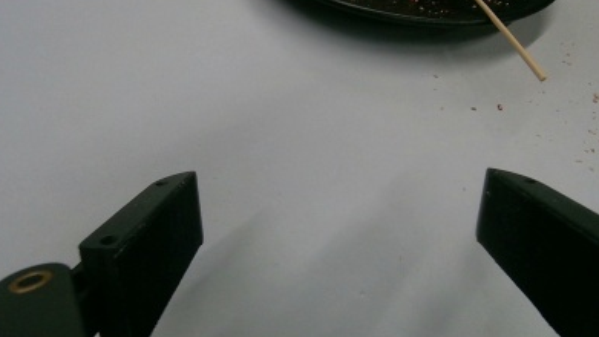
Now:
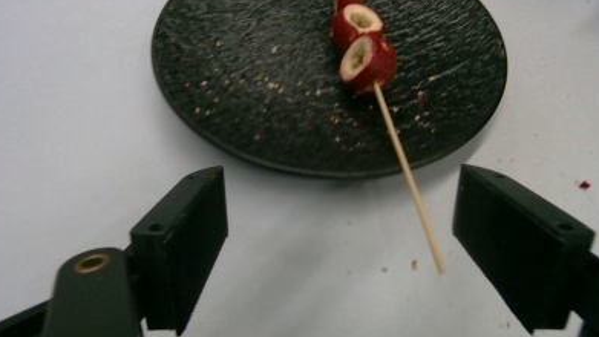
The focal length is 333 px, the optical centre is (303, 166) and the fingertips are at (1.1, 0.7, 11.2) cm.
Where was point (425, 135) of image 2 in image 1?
[499, 8]
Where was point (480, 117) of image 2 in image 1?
out of view
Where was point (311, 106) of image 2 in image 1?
out of view
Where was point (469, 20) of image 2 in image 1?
out of view
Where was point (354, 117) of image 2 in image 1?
out of view
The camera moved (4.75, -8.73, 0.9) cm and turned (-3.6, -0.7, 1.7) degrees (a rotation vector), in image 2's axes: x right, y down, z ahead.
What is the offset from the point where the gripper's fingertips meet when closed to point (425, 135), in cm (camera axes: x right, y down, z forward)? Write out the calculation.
In image 1: (499, 8)
Lens distortion: small
With the camera's turn undone = (499, 8) rotated by (3.6, 0.7, -1.7) degrees = (506, -26)
Parallax in y = -26 − 135 = -161 px
Pixels from centre = -26 − 166 = -192 px
Depth = (focal length × move down − pixels from centre × move ahead) ÷ parallax = (333 × (-8.73) − (-192) × 0.9) ÷ (-161) = (-2907.09 − (-172.8)) ÷ (-161) = -2734.29 ÷ (-161) = 17.0 cm
Right of the camera = (x − centre x) × depth ÷ focal length = (425 − 303) × 17.0 ÷ 333 = 6.2 cm
Down from the camera = (y − centre y) × depth ÷ focal length = (135 − 166) × 17.0 ÷ 333 = -1.6 cm
Offset = (right, down, depth) − fingertips = (6.2, -1.6, 17.0) − (1.1, 0.7, 11.2) = (5.1, -2.3, 5.8) cm
Would the fingertips close on that exact spot? no
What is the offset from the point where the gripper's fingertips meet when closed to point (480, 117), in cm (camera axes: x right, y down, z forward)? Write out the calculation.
In image 1: out of view, so can't triangulate
Estimated depth ≈ 16.9 cm
Right of the camera = (x − centre x) × depth ÷ focal length = (480 − 303) × 16.9 ÷ 333 = 9.0 cm
Down from the camera = (y − centre y) × depth ÷ focal length = (117 − 166) × 16.9 ÷ 333 = -2.5 cm
Offset = (right, down, depth) − fingertips = (9.0, -2.5, 16.9) − (1.1, 0.7, 11.2) = (7.9, -3.2, 5.7) cm
Would the fingertips close on that exact spot? no
